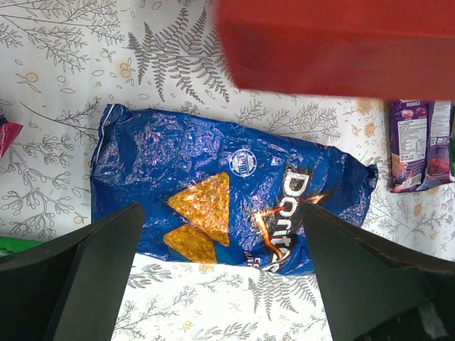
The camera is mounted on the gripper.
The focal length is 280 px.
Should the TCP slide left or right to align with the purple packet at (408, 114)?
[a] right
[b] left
[a] right
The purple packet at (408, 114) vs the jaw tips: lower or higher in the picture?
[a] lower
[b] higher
[b] higher
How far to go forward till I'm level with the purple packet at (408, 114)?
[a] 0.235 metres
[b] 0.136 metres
[a] 0.235 metres
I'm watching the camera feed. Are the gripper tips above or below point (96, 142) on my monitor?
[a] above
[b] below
[b] below
